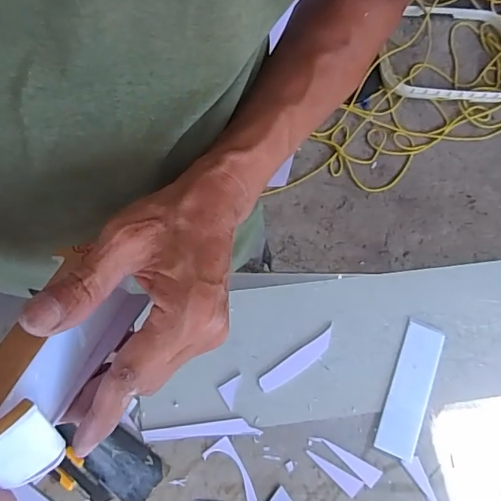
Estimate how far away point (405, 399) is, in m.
0.471
